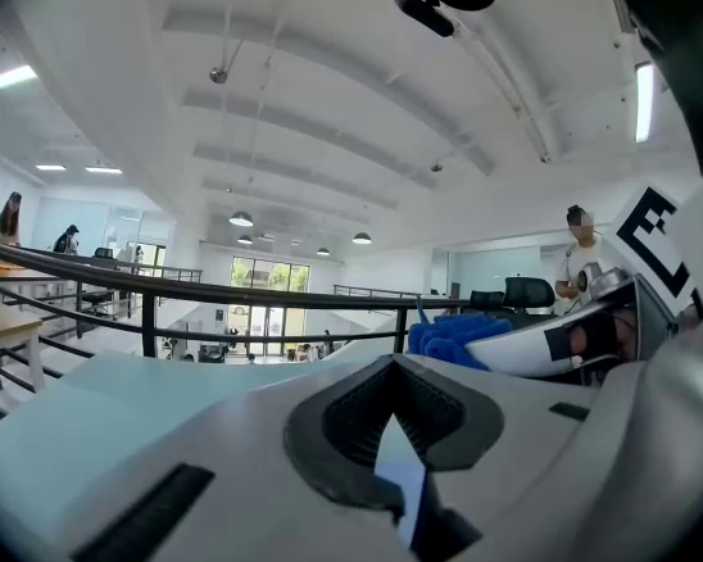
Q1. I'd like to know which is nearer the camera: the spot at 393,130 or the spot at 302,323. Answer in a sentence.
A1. I'd say the spot at 393,130.

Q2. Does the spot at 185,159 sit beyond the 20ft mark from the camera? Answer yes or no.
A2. no

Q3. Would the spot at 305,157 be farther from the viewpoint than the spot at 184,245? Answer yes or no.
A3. no

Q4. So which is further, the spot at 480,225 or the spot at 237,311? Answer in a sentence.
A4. The spot at 237,311 is deeper.

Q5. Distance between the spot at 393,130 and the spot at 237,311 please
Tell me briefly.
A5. About 25ft.

